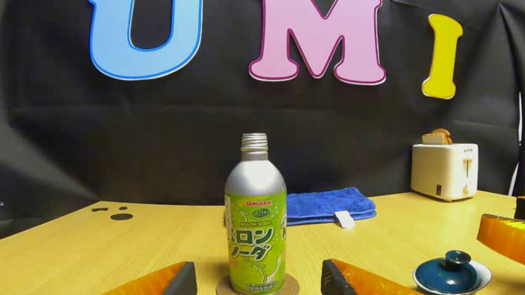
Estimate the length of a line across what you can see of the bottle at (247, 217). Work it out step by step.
Real size ≈ 6.3 cm
Edge pixels: (224, 217), (286, 219)
Size in pixels = √((286 - 224)² + (219 - 217)²) = 62 px
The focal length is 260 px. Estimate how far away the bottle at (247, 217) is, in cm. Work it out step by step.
Depth = focal length × real size / size in pixels = 260 × 6.3 / 62 = 26.4 cm
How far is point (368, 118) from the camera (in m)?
0.661
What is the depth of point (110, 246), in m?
0.385
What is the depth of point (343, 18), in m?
0.574
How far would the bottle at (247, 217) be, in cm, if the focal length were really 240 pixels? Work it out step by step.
Depth = focal length × real size / size in pixels = 240 × 6.3 / 62 = 24.4 cm
